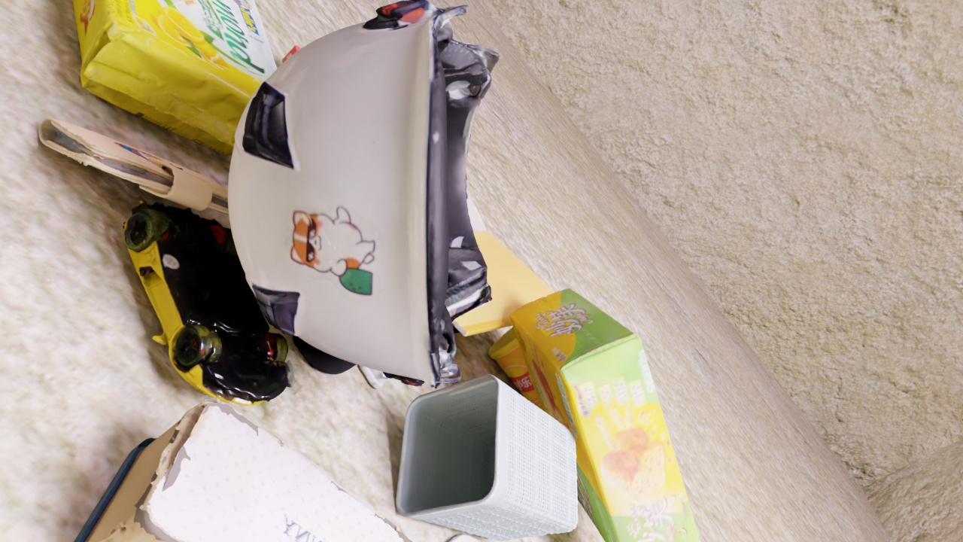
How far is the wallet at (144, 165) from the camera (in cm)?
44.5
